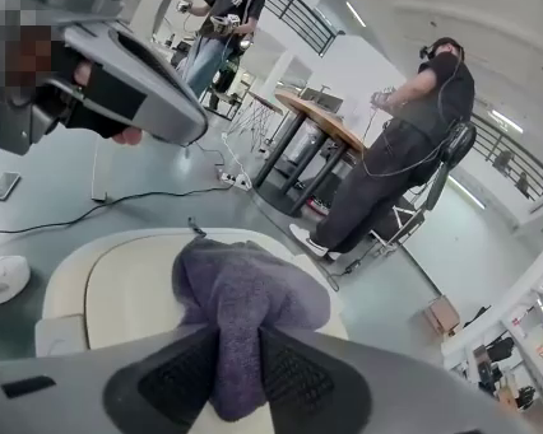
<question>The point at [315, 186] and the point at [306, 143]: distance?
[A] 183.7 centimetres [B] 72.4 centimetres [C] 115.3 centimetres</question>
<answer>[C]</answer>
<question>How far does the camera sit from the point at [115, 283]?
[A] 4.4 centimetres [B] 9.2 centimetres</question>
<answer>[B]</answer>
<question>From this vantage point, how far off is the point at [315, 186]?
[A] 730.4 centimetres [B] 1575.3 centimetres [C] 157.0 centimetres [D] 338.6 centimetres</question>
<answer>[C]</answer>
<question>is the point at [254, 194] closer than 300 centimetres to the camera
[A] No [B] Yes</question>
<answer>[B]</answer>
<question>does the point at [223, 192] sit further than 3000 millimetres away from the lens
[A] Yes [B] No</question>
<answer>[B]</answer>
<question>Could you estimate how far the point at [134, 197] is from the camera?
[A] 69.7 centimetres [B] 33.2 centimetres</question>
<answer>[A]</answer>
